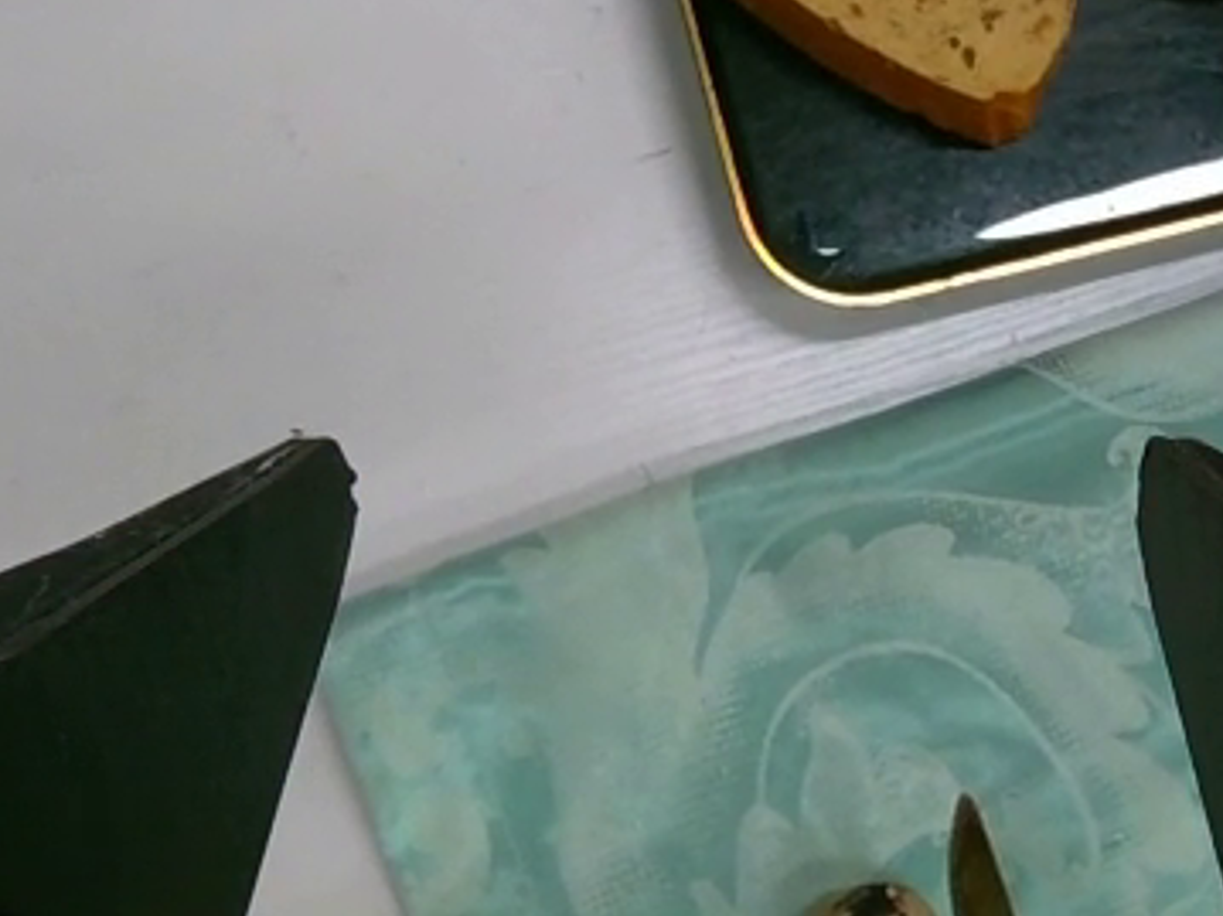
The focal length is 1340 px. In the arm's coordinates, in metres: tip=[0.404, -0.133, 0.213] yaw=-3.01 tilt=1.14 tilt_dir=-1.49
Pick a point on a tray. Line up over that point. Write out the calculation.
Tray: pixel (1221, 66)
Spot straight below the gripper: (673, 576)
Offset right in the picture ≈ 0.155 m
Offset up in the picture ≈ 0.146 m
Picture right, in the arm's axes = (cos(yaw), sin(yaw)) = (cos(-3.01), sin(-3.01)) = (-0.991, -0.131)
Picture up, in the arm's axes = (-sin(yaw), cos(yaw)) = (0.131, -0.991)
Move = offset right × picture right + offset up × picture up = 0.155 × (-0.991, -0.131) + 0.146 × (0.131, -0.991) = (-0.134, -0.165) m
Goal = tip + move = (0.404, -0.133) + (-0.134, -0.165) = (0.270, -0.298) m
Distance to move = √((-0.134)² + (-0.165)²) = 0.213 m
Lined up to begin with (within 0.02 m)? 0.213 ≥ 0.02, so no
